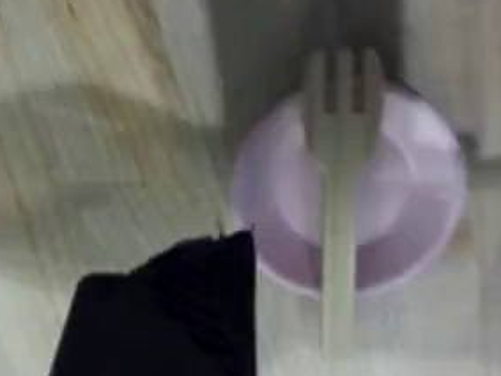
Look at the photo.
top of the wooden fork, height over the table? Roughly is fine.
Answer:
2 cm.
